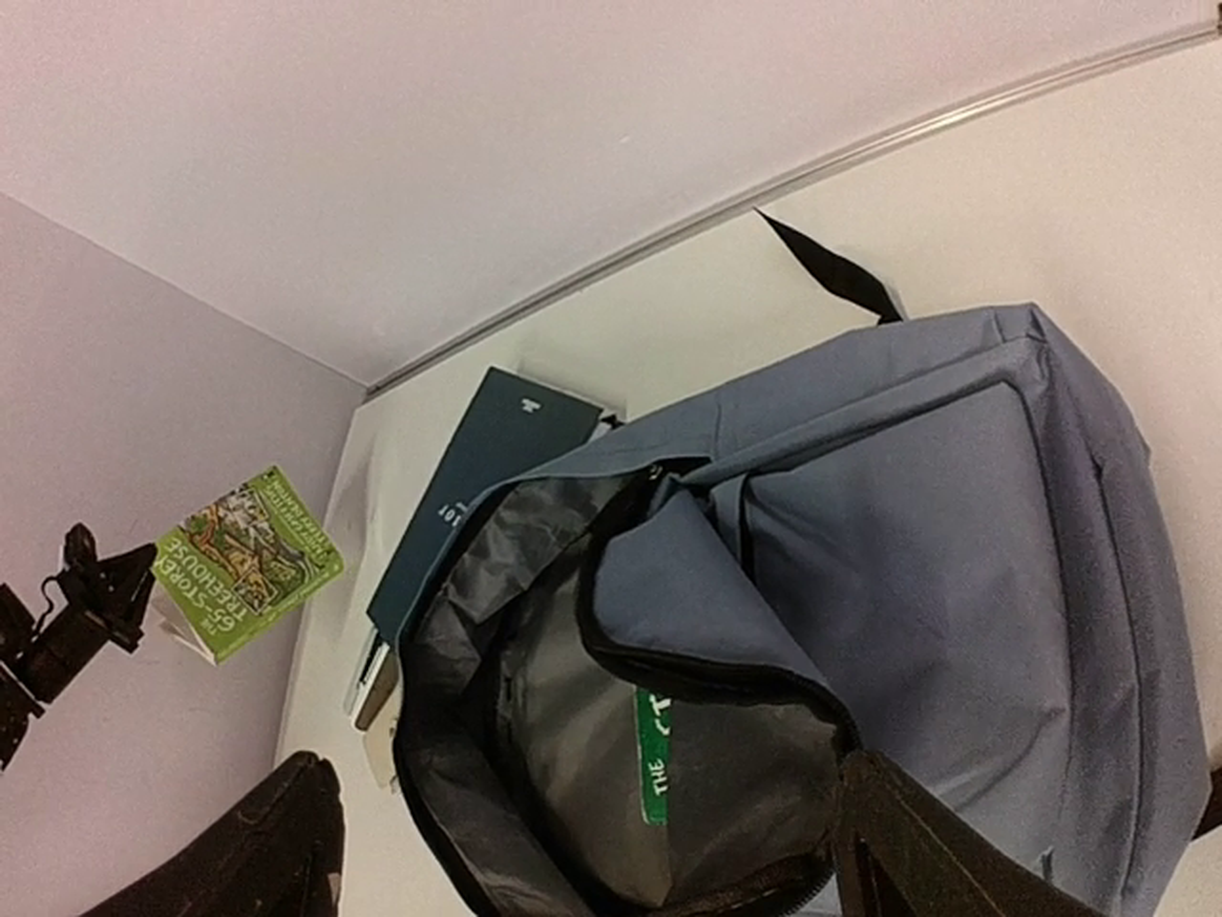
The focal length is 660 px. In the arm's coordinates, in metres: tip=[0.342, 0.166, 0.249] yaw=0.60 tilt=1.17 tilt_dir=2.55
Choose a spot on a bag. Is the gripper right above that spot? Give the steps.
Bag: at (955, 535)
Going straight down, the gripper lands at: (923, 783)
Offset right in the picture ≈ 0.032 m
Offset up in the picture ≈ 0.094 m
Picture right, in the arm's axes = (cos(yaw), sin(yaw)) = (cos(0.60), sin(0.60)) = (0.825, 0.565)
Picture up, in the arm's axes = (-sin(yaw), cos(yaw)) = (-0.565, 0.825)
Move = offset right × picture right + offset up × picture up = 0.032 × (0.825, 0.565) + 0.094 × (-0.565, 0.825) = (-0.027, 0.096) m
Goal = tip + move = (0.342, 0.166) + (-0.027, 0.096) = (0.315, 0.262) m
Distance to move = √((-0.027)² + 0.096²) = 0.100 m
Lined up (within 0.02 m)? 0.100 ≥ 0.02, so no
